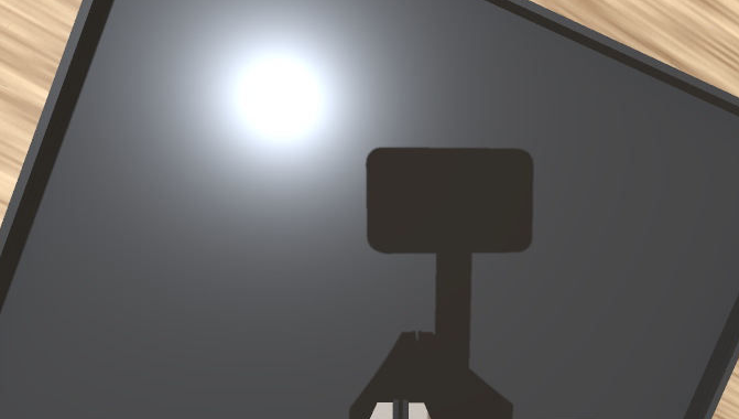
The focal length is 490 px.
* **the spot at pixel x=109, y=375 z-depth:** 21.6 centimeters
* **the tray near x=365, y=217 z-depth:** 21.0 centimeters
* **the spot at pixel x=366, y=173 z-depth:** 20.8 centimeters
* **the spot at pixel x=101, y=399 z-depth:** 21.8 centimeters
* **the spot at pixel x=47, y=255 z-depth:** 20.9 centimeters
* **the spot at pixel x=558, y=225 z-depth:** 21.3 centimeters
